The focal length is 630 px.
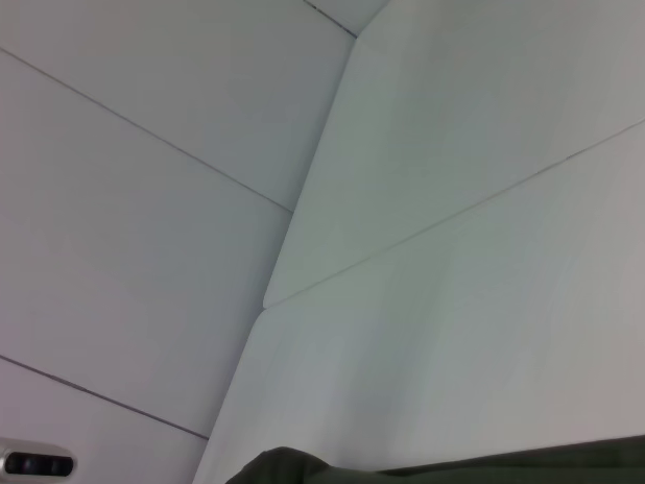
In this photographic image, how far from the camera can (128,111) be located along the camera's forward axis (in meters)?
1.010

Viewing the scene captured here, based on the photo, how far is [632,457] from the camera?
302 millimetres

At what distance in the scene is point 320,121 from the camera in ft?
3.884

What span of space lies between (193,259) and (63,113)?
0.291 metres

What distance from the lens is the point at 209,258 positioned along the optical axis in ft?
3.305

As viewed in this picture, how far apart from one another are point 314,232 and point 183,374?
0.942 ft

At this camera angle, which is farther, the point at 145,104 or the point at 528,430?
the point at 145,104

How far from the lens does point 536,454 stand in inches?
14.06

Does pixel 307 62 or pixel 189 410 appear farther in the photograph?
pixel 307 62

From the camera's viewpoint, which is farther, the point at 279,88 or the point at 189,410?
the point at 279,88

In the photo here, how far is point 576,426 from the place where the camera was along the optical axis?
34.4cm

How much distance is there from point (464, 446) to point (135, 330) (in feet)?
2.056

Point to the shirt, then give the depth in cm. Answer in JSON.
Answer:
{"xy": [456, 475], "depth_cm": 39.6}

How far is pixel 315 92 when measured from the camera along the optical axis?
119.5 cm

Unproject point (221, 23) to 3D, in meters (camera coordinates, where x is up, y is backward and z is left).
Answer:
(0.390, -1.135, 0.179)

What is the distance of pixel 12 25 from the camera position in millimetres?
958

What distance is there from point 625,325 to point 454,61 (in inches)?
18.93

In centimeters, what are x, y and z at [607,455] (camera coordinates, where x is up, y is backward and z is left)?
(-10.5, -31.4, -14.1)
